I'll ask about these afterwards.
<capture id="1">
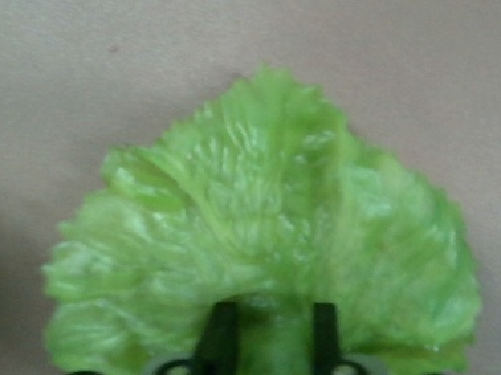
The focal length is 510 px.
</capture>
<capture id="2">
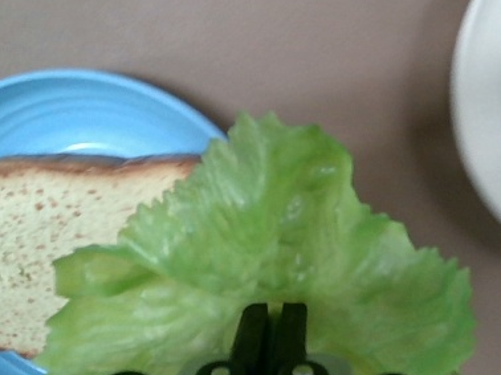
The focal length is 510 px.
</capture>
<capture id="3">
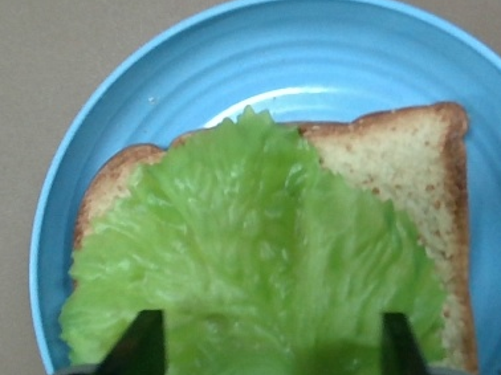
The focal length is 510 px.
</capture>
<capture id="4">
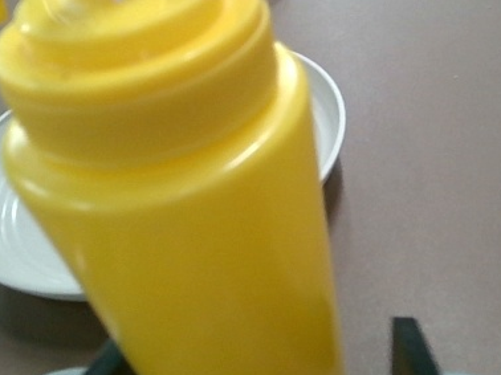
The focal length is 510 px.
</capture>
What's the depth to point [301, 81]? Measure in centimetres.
I'd say 7.3 centimeters.
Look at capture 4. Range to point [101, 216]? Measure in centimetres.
6.5 centimeters or so.
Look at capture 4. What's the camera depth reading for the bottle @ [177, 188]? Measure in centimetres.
Around 6.3 centimeters.
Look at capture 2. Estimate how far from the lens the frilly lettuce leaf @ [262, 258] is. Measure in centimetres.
It's 15.4 centimeters away.
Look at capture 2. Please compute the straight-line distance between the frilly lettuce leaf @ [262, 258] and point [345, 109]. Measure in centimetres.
I'd say 13.5 centimeters.
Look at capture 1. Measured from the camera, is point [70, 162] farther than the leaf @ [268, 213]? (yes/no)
Yes.
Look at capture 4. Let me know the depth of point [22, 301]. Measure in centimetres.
Maybe 23.7 centimeters.
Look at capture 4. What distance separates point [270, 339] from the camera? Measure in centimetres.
Point [270, 339] sits about 8.9 centimeters away.
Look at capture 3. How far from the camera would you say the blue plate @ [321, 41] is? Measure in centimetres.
18.7 centimeters from the camera.
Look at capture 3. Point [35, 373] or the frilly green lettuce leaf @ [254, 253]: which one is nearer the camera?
The frilly green lettuce leaf @ [254, 253] is nearer the lens.
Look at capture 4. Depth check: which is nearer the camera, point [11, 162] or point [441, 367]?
Going with point [11, 162].
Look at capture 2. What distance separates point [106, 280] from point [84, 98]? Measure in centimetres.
Roughly 13.4 centimeters.
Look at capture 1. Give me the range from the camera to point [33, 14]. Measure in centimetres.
16.9 centimeters or so.
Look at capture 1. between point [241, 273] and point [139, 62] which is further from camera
Point [139, 62] is farther.
